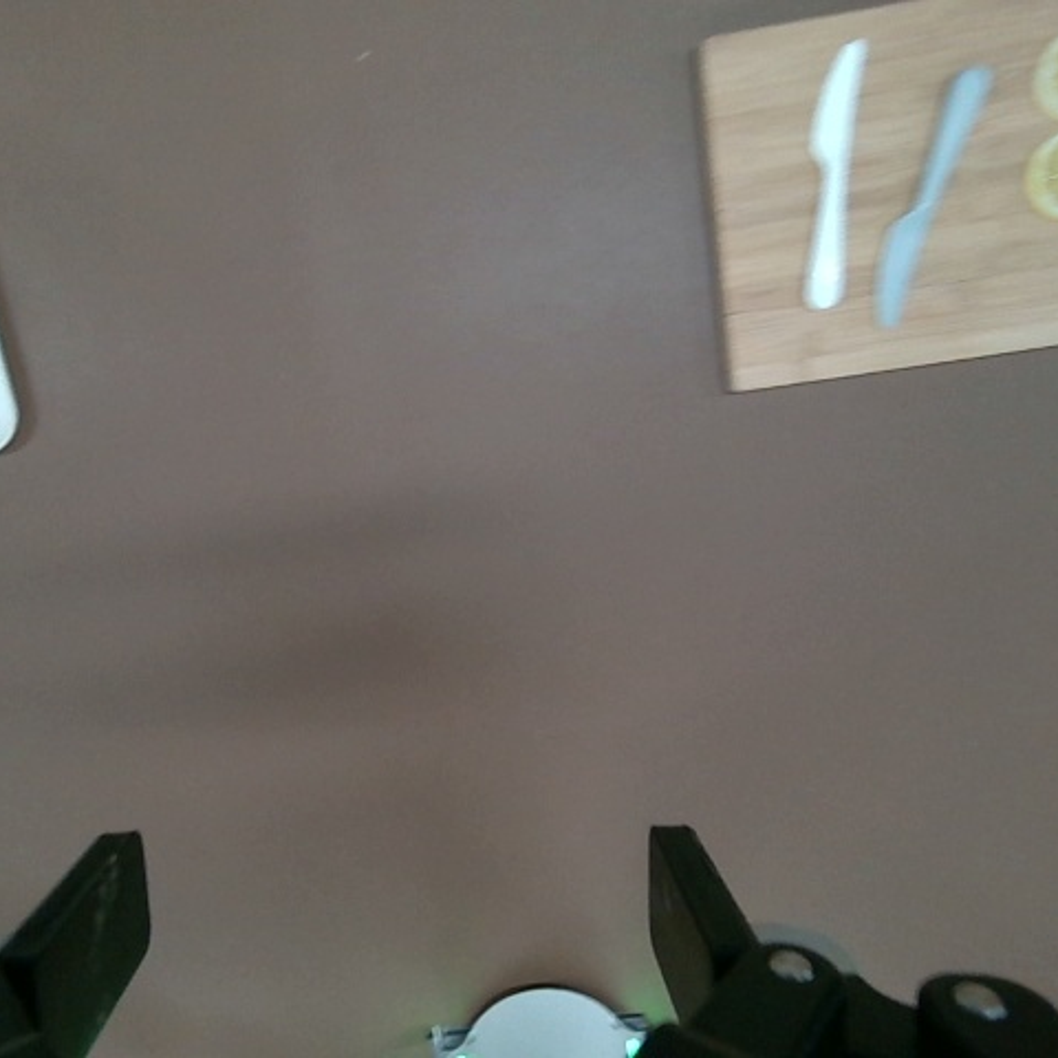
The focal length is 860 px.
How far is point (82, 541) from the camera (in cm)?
66.7
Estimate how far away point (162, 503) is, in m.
0.66
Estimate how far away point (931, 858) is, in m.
0.69
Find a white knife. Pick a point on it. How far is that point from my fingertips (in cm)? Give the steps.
Where the fingertips would meet: at (398, 843), depth ≈ 16.4 cm
White knife: at (834, 120), depth ≈ 57.7 cm
Ahead = object depth - fingertip depth = 57.7 - 16.4 = 41.3 cm
Right of the fingertips ≈ 27.0 cm
Down from the fingertips ≈ -34.2 cm
Total distance = sqrt(ahead^2 + right^2 + down^2) = sqrt(41.3^2 + 27.0^2 + (-34.2)^2) = 60.0 cm
